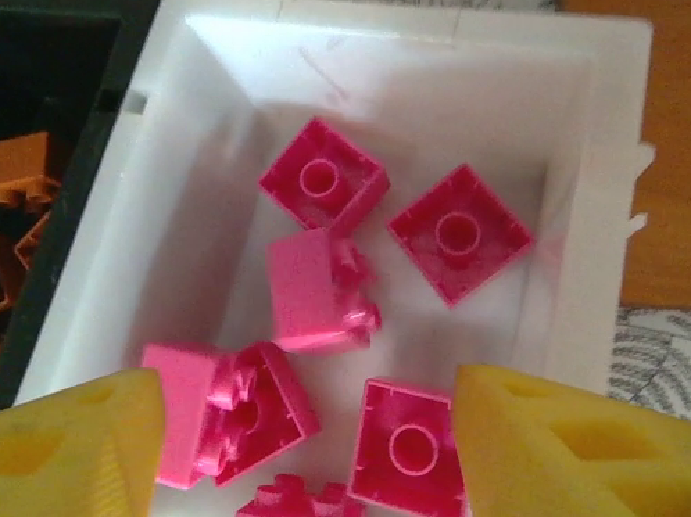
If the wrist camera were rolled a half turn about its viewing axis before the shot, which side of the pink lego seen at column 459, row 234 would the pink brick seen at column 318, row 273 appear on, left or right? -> right
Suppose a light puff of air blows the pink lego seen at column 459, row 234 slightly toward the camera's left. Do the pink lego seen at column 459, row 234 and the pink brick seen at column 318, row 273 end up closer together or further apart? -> closer together
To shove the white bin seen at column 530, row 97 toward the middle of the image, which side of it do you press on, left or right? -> right
